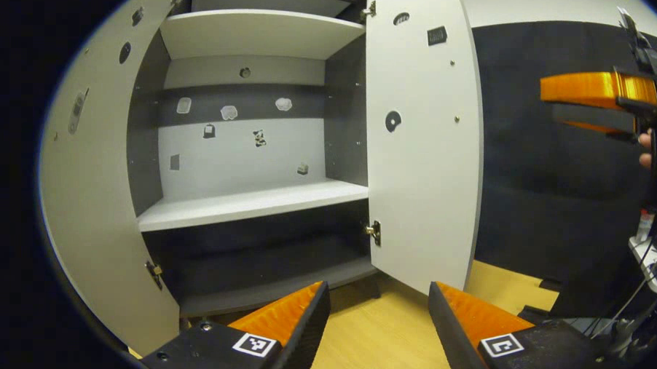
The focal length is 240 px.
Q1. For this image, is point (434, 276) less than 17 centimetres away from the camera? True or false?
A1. false

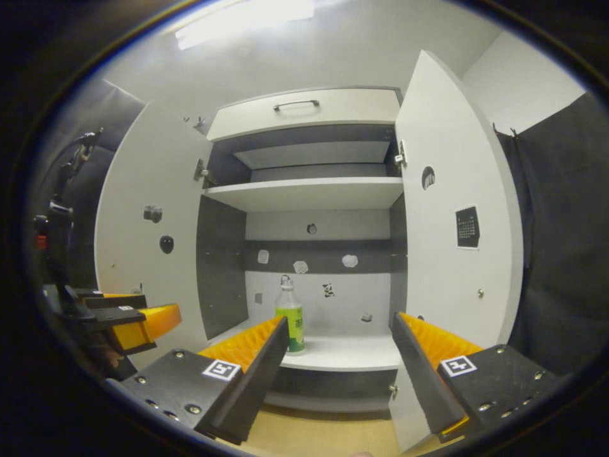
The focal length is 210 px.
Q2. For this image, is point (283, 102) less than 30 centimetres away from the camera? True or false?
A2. false

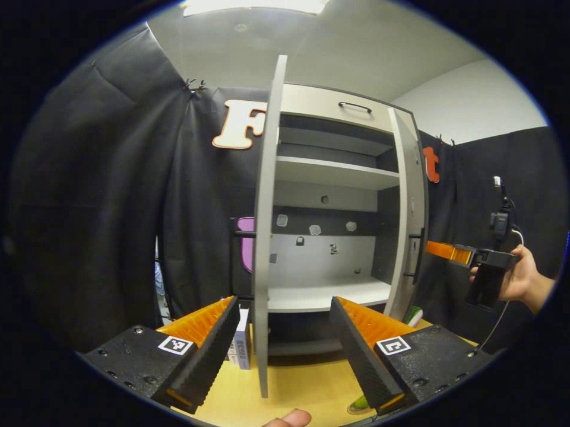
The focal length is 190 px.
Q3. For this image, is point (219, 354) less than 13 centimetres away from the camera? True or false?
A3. true

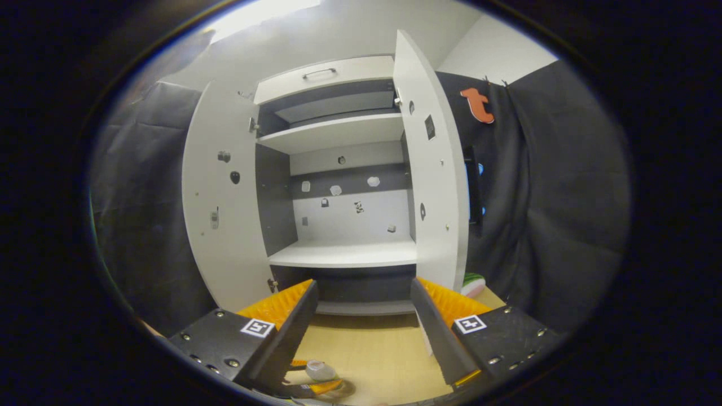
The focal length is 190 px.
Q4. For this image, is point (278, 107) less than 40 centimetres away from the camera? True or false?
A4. false

